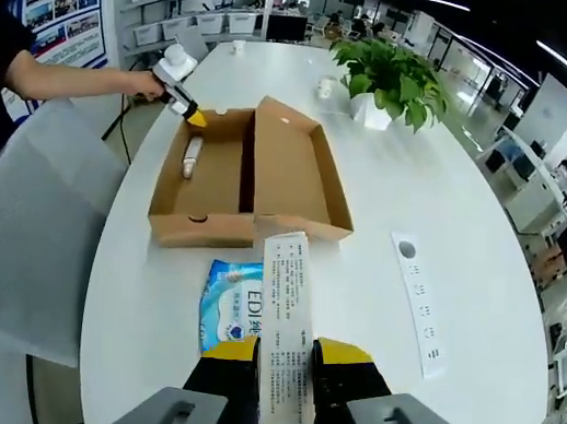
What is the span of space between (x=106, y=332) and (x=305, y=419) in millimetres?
344

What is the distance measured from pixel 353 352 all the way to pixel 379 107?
608 mm

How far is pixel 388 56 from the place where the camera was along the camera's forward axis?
17.83 inches

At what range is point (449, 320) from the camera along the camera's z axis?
0.325 m

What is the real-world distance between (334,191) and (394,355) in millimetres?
309

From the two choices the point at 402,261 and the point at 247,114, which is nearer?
the point at 402,261

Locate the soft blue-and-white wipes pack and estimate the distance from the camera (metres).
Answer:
(233, 301), 0.276 metres

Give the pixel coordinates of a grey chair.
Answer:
(22, 244)

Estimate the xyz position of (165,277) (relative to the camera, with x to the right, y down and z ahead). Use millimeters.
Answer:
(-186, 99, 320)

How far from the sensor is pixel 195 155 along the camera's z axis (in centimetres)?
44.9

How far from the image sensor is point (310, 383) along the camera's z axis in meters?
0.088

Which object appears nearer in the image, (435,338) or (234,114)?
(435,338)

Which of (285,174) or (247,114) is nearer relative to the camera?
(285,174)

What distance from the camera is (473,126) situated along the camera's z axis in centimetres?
326.8

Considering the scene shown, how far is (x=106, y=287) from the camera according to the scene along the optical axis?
28.7 centimetres

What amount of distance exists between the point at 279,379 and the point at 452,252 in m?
0.517

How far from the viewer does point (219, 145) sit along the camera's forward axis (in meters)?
0.515

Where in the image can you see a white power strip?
(417, 301)

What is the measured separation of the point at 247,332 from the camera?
0.254m

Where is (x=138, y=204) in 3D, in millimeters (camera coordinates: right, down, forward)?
(-287, -19, 395)
